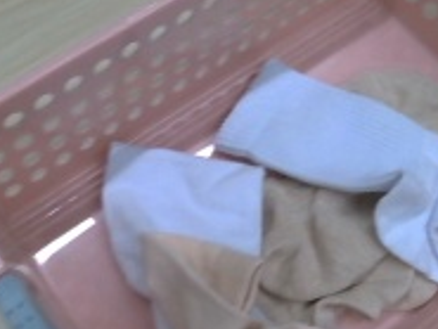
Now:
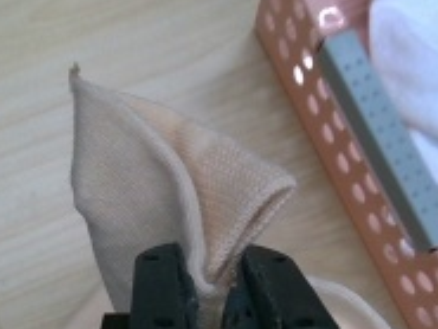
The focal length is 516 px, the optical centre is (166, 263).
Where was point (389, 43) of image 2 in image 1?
[121, 226]
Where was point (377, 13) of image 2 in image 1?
[109, 197]
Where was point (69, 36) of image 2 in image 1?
out of view
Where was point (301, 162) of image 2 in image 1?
out of view
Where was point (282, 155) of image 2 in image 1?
out of view
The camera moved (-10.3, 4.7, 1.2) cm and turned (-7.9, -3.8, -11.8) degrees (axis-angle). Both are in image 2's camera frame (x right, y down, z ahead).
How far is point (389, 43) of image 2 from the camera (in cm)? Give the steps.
Same point in image 1: (121, 226)
Lens distortion: small
Corrected for the turn = (121, 226) rotated by (7.9, 3.8, 11.8) degrees = (171, 149)
Shift in x = 171 - 389 = -218 px
Pixels from centre = 171 - 166 = 5 px
Depth = (focal length * move right - pixels from centre * move ahead) / shift = (516 * (-10.3) - 5 * 1.2) / (-218) = (-5314.8 - 6) / (-218) = -5320.8 / (-218) = 24.4 cm
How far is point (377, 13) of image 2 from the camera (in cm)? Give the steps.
Same point in image 1: (109, 197)
Lens distortion: small
Corrected for the turn = (109, 197) rotated by (7.9, 3.8, 11.8) degrees = (165, 117)
Shift in x = 165 - 377 = -212 px
Pixels from centre = 165 - 166 = -1 px
Depth = (focal length * move right - pixels from centre * move ahead) / shift = (516 * (-10.3) - (-1) * 1.2) / (-212) = (-5314.8 - (-1.2)) / (-212) = -5313.6 / (-212) = 25.1 cm
